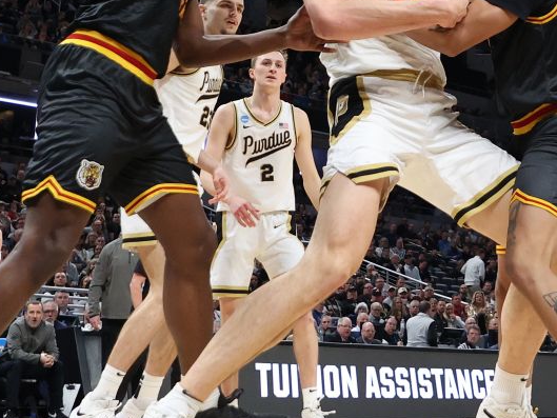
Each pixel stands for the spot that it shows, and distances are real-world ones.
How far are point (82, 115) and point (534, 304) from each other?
1.78m

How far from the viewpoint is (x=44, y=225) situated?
3556 mm

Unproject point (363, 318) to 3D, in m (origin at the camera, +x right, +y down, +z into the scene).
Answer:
(1.19, 1.52, 14.61)

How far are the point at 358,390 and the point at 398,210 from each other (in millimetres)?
21209

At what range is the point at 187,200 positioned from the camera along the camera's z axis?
3937 millimetres

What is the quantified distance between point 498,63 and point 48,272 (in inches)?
78.6

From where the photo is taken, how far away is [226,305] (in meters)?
6.42

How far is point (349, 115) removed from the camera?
4.12 m

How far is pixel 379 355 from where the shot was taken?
32.6 feet

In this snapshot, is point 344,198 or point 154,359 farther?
point 154,359

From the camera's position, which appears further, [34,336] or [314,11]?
[34,336]

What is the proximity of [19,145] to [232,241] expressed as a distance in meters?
19.0

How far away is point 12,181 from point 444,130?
769 inches

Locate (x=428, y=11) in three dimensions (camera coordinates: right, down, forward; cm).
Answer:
(54, -72, 375)

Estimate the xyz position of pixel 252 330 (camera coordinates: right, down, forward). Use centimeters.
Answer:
(-9, 42, 372)

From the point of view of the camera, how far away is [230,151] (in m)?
6.66

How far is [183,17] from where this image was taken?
423 centimetres

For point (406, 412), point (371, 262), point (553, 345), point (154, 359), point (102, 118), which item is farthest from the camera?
point (371, 262)

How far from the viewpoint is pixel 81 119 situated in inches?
142

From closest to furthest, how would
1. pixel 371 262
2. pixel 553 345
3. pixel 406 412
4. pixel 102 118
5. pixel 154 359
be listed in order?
pixel 102 118 → pixel 154 359 → pixel 406 412 → pixel 553 345 → pixel 371 262

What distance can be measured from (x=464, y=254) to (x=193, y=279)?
24105mm

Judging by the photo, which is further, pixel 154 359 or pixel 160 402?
pixel 154 359

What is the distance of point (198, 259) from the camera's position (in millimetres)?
4025
